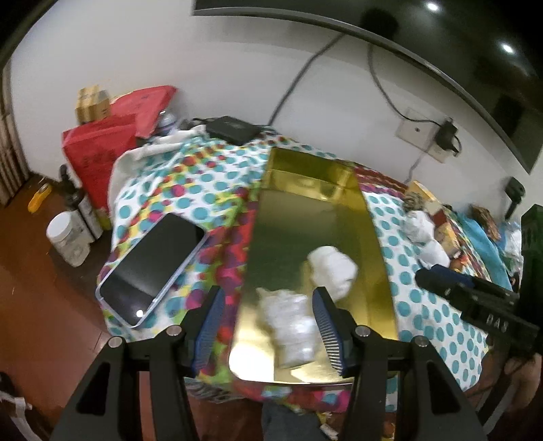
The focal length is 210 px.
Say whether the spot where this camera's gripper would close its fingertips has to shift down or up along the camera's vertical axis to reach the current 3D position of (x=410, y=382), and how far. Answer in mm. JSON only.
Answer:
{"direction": "down", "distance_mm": 18}

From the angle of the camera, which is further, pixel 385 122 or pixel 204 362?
pixel 385 122

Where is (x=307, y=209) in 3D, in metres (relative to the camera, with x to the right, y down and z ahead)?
(0.062, -0.040, 0.326)

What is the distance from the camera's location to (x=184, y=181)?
319 mm

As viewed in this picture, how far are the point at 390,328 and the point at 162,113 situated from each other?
61.7 cm

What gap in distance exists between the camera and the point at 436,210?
0.291 m

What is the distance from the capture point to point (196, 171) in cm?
34.1

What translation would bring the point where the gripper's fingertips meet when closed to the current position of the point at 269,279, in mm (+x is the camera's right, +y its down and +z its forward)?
(2, 17, 105)

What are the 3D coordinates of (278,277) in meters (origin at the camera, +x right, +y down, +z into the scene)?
(0.012, 0.051, 0.239)

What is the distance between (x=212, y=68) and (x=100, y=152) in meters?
0.335

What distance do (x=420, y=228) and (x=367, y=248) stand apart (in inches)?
6.06

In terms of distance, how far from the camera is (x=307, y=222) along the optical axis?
0.308 m

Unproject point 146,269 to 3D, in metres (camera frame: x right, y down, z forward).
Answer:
(-0.138, 0.039, 0.205)

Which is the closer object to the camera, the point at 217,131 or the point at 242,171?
the point at 242,171

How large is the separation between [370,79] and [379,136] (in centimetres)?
14.8

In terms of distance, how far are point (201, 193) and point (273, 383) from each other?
0.910ft

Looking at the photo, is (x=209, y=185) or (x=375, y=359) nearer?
(x=375, y=359)

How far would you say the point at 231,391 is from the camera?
0.524 feet

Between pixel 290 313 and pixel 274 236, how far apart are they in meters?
0.122

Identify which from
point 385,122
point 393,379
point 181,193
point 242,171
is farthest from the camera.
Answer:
point 385,122

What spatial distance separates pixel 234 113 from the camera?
0.475 meters

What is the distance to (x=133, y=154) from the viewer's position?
301 millimetres

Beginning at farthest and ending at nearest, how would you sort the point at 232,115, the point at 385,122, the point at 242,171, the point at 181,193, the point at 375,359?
the point at 232,115 > the point at 385,122 > the point at 242,171 > the point at 181,193 > the point at 375,359

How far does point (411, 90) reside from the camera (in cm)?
30.8

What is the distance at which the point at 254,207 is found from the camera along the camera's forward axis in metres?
0.307

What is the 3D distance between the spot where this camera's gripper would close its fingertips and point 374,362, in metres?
0.084

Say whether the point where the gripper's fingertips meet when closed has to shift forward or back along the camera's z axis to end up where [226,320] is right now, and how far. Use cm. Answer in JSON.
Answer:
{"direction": "forward", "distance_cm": 6.8}
